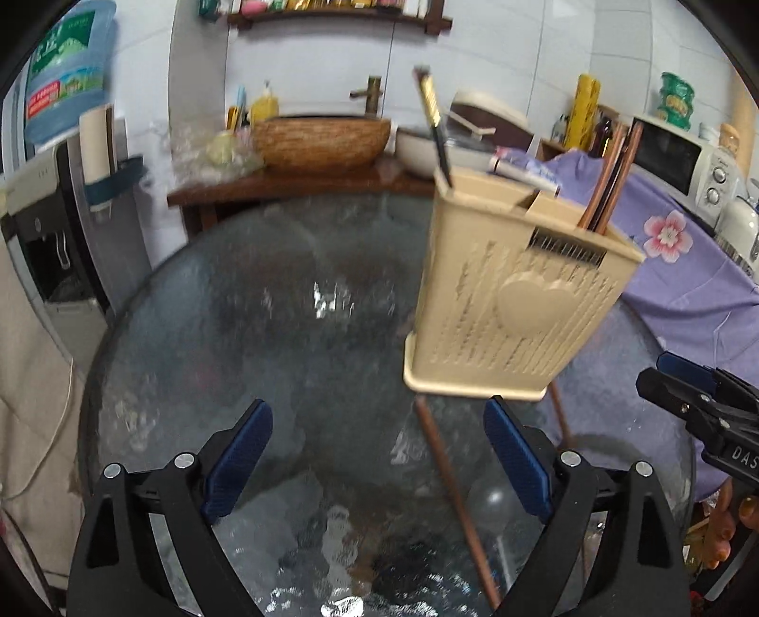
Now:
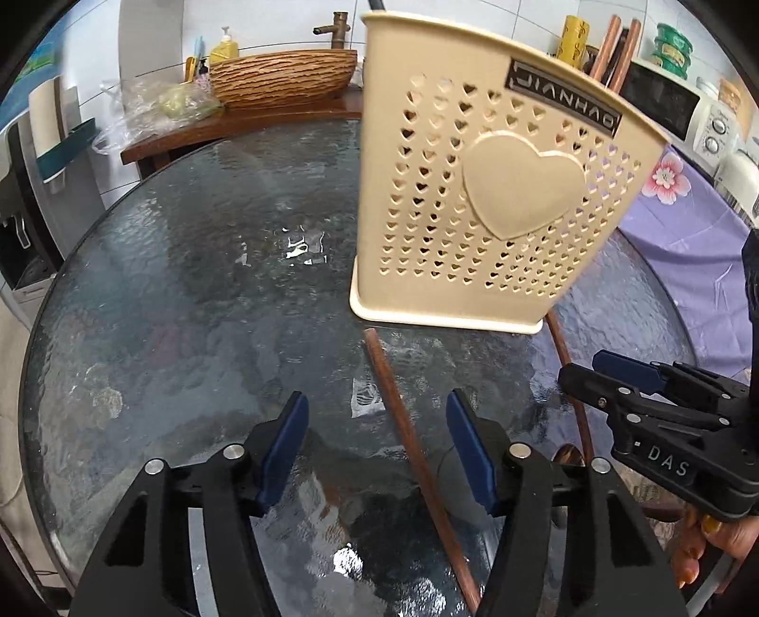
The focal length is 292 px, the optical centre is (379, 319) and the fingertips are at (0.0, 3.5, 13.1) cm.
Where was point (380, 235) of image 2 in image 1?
[434, 338]
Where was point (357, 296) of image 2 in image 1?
[410, 374]
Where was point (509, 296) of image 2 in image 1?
[519, 374]
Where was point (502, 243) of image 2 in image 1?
[517, 340]
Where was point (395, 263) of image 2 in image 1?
[442, 355]
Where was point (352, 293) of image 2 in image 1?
[405, 370]
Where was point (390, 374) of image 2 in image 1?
[434, 429]
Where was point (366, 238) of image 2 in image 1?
[424, 339]
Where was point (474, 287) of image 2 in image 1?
[495, 369]
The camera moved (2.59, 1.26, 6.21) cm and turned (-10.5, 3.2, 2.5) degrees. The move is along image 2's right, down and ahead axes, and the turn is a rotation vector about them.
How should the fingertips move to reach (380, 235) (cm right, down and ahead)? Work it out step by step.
In image 1: (434, 338)
Lens distortion: small
Without the rotation = (434, 338) rotated by (10.5, -3.2, -2.5) degrees = (417, 282)
Disparity in y = 282 − 235 = 47 px
Pixels from centre = 282 − 319 = -37 px
Depth = (focal length × move down − pixels from centre × move ahead) / disparity = (292 × 1.26 − (-37) × 6.21) / 47 = (367.92 − (-229.77)) / 47 = 597.69 / 47 = 12.7 cm
Right of the camera ≈ 0.1 cm
Down from the camera ≈ -3.8 cm
Offset = (right, down, depth) − fingertips = (0.1, -3.8, 12.7) − (0.0, 3.5, 13.1) = (0.1, -7.3, -0.4) cm
Between the fingers? no
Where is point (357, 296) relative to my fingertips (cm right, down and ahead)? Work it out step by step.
In image 1: (410, 374)
Lens distortion: small
Without the rotation = (410, 374) rotated by (10.5, -3.2, -2.5) degrees = (394, 319)
Disparity in x = 394 − 357 = 37 px
Pixels from centre = 394 − 379 = 15 px
Depth = (focal length × move right − pixels from centre × move ahead) / disparity = (292 × 2.59 − 15 × 6.21) / 37 = (756.28 − 93.15) / 37 = 663.13 / 37 = 17.9 cm
Right of the camera = (x − centre x) × depth / focal length = (357 − 379) × 17.9 / 292 = -1.3 cm
Down from the camera = (y − centre y) × depth / focal length = (296 − 319) × 17.9 / 292 = -1.4 cm
Offset = (right, down, depth) − fingertips = (-1.3, -1.4, 17.9) − (0.0, 3.5, 13.1) = (-1.3, -4.9, 4.8) cm
Between the fingers? no
